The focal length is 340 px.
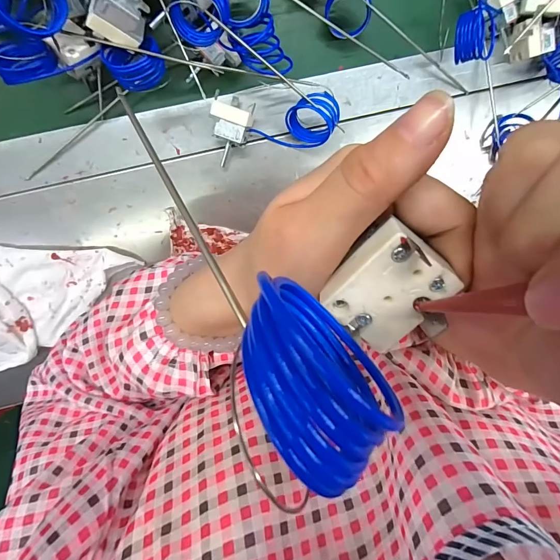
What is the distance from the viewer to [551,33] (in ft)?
0.958

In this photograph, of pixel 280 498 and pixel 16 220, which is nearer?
pixel 280 498

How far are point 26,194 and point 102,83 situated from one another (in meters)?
0.128

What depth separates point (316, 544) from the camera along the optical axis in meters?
0.159

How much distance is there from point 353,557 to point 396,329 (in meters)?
0.106

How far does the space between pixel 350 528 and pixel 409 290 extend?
0.389 ft

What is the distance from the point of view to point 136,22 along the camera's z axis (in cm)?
23.2

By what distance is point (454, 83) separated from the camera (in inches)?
12.75

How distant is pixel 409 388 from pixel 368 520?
0.187ft

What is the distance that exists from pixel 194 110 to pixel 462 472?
33.8 centimetres

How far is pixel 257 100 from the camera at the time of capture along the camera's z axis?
32.4 cm

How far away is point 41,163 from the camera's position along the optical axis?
0.322 m

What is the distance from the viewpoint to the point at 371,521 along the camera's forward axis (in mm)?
164

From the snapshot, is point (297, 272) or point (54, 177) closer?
point (297, 272)

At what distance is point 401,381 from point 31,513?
0.618ft

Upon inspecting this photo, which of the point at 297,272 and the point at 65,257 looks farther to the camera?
the point at 65,257

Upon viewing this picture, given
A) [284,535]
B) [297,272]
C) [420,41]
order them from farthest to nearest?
1. [420,41]
2. [284,535]
3. [297,272]

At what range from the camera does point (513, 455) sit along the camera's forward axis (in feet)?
0.549

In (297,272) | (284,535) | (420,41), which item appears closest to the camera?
(297,272)

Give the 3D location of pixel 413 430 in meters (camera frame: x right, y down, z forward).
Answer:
(0.056, 0.060, 0.152)

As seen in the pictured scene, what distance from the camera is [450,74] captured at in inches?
12.53

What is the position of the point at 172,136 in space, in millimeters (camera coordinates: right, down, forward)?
(-106, -146, 324)

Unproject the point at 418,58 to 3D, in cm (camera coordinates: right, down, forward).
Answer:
(14.2, -22.7, 31.2)
